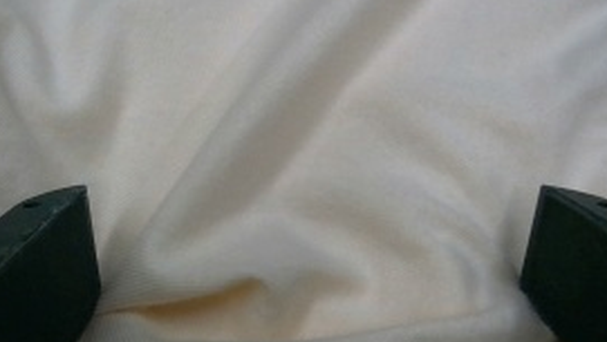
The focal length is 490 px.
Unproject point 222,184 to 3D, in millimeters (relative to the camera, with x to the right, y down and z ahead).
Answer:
(-20, 3, 117)

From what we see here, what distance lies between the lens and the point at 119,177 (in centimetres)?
12.0

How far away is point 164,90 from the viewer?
135mm

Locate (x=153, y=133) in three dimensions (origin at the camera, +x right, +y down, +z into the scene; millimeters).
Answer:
(-40, -10, 128)

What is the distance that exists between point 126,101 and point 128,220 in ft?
0.118

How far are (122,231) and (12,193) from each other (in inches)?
1.05

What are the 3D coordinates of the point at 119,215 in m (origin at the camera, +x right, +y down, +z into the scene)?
(-0.045, 0.011, 0.114)

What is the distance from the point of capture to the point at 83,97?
0.419 ft

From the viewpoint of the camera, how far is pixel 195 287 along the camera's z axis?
0.102 metres

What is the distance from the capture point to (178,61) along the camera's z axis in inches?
5.55

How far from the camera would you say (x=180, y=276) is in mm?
102

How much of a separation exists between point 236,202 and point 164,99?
39 mm

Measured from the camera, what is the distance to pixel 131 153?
0.124m

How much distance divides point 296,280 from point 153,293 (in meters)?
0.031

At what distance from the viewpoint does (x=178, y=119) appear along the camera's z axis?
0.429 ft

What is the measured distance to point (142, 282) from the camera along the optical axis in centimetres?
10.1
